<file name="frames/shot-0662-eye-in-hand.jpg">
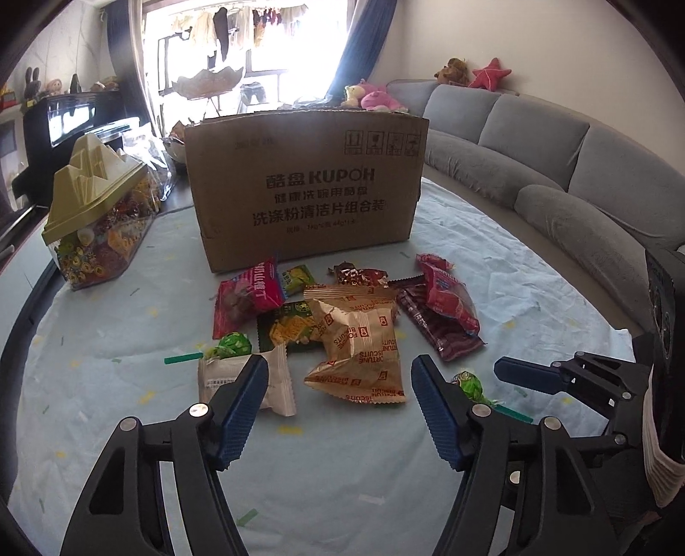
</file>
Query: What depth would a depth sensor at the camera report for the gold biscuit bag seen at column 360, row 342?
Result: 14.9 centimeters.
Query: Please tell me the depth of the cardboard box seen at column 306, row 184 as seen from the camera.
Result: That's 22.1 centimeters.
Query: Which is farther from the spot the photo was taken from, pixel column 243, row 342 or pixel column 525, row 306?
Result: That's pixel column 525, row 306.
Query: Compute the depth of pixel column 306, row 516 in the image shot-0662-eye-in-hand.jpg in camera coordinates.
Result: Depth: 10.2 centimeters.
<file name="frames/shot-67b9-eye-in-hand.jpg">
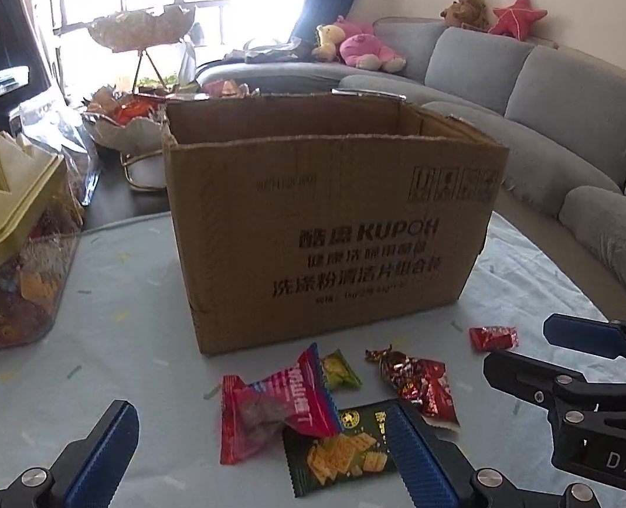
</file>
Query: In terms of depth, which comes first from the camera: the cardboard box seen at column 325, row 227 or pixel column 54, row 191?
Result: It looks like the cardboard box seen at column 325, row 227 is nearer.
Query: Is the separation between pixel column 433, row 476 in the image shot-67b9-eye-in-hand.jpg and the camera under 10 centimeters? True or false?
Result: true
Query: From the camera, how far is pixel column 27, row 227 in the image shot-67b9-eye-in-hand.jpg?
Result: I'd estimate 21.7 centimeters.
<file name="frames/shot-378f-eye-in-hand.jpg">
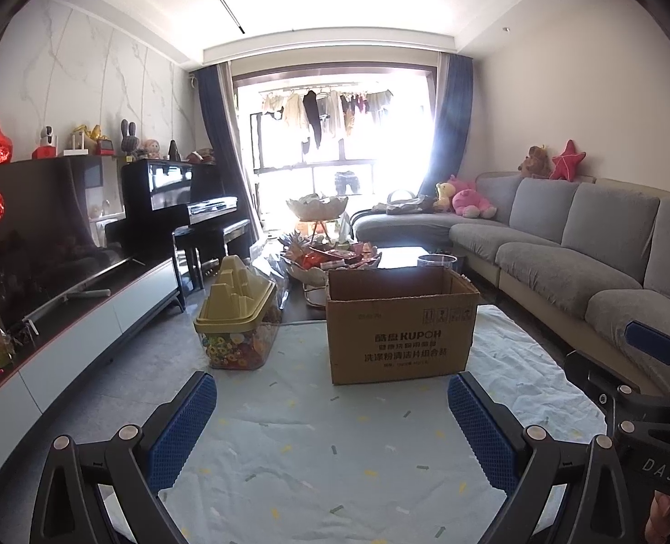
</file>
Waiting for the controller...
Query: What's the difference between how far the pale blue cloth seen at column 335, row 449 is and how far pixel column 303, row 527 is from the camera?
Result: 10.7 centimeters.
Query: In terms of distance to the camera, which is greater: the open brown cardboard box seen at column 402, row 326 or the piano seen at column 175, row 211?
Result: Farther: the piano
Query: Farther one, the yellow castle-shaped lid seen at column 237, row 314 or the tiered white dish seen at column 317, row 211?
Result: The more distant is the tiered white dish.
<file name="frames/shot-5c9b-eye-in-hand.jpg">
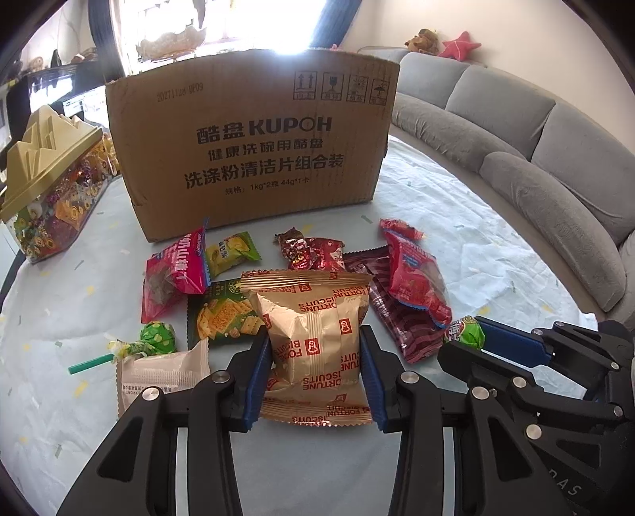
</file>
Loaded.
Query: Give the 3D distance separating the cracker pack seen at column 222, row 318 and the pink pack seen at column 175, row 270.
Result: ~4.1 centimeters
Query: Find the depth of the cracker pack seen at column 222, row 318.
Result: I'd estimate 13.9 centimeters.
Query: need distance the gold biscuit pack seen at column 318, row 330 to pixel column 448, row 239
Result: The distance is about 18.9 centimeters.
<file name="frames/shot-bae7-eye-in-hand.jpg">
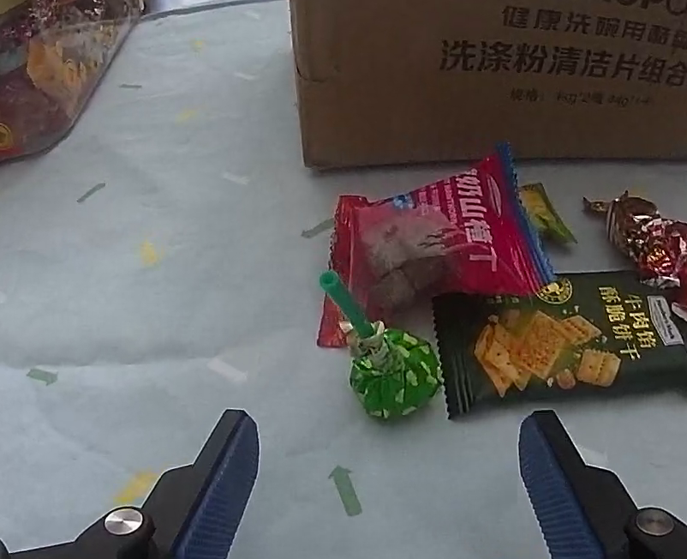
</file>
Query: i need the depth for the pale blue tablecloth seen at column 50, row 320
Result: Close to 17.5 centimeters.
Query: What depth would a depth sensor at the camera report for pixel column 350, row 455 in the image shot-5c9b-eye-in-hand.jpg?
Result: 9.9 centimeters.
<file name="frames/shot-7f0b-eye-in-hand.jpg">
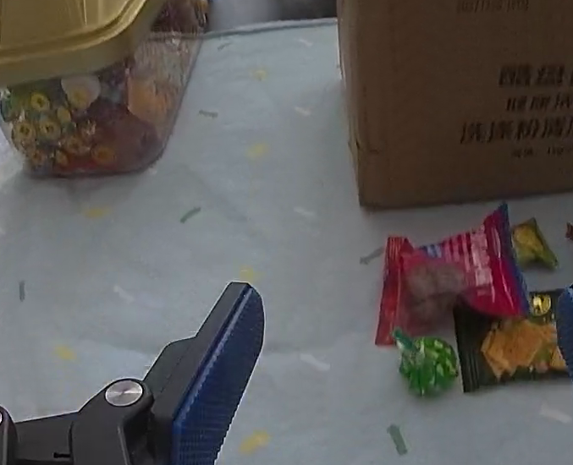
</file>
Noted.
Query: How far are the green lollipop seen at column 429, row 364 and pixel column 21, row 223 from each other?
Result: It's about 27.0 centimeters.
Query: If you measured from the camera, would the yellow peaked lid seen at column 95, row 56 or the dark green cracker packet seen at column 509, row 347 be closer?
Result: The dark green cracker packet.
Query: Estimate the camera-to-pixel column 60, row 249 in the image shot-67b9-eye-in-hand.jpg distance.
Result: The depth is 29.6 centimeters.
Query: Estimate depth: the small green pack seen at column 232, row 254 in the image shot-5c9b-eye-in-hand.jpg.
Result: Its depth is about 17.2 centimeters.
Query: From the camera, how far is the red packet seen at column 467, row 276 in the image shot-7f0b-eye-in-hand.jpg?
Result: 21.6 centimeters from the camera.
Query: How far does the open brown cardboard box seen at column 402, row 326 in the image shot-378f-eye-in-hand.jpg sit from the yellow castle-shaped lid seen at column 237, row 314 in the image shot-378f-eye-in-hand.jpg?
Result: Close to 27.2 centimeters.
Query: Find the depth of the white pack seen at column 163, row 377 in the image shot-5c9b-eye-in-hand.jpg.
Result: 9.7 centimeters from the camera.
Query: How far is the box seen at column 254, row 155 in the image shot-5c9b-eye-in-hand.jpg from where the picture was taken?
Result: About 16.8 centimeters from the camera.
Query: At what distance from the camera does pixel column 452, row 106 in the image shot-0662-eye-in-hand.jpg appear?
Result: About 147.6 centimeters from the camera.
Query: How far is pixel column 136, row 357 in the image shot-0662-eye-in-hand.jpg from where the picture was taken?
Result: Looks like 16.8 centimeters.
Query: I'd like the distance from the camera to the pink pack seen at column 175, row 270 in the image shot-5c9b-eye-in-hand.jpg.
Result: The depth is 12.7 centimeters.
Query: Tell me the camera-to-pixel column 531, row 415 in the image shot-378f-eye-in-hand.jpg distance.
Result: The camera is 29.9 centimeters from pixel column 531, row 415 in the image shot-378f-eye-in-hand.jpg.
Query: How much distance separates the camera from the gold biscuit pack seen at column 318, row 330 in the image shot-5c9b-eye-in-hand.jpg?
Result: 10.1 centimeters, roughly.
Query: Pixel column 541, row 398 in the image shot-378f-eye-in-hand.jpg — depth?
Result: The depth is 32.5 centimeters.
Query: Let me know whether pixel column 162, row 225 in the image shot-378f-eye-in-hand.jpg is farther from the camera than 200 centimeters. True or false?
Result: false
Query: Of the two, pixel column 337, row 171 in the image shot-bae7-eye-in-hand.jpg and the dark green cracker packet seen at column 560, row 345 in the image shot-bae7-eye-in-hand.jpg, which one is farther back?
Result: That's pixel column 337, row 171 in the image shot-bae7-eye-in-hand.jpg.
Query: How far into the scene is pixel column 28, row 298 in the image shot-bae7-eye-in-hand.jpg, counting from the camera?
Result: Maybe 18.2 centimeters.
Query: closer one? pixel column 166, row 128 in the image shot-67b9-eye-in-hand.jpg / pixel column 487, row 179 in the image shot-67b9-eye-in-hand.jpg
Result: That would be pixel column 166, row 128 in the image shot-67b9-eye-in-hand.jpg.
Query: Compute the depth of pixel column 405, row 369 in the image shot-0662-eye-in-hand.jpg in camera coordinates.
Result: Pixel column 405, row 369 in the image shot-0662-eye-in-hand.jpg sits about 17.9 centimeters away.
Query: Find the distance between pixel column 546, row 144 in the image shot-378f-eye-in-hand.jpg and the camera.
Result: The camera is 168.4 centimeters from pixel column 546, row 144 in the image shot-378f-eye-in-hand.jpg.
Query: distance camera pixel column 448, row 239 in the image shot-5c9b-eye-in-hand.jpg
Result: About 22.2 centimeters.
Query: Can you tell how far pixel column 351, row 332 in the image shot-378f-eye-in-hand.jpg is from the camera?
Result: That's 39.6 centimeters.
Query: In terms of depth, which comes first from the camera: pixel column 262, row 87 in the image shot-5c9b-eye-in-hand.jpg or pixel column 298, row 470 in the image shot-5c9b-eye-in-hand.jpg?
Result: The nearer one is pixel column 298, row 470 in the image shot-5c9b-eye-in-hand.jpg.
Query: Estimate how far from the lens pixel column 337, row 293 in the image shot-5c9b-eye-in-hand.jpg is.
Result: Estimated at 11.8 centimeters.
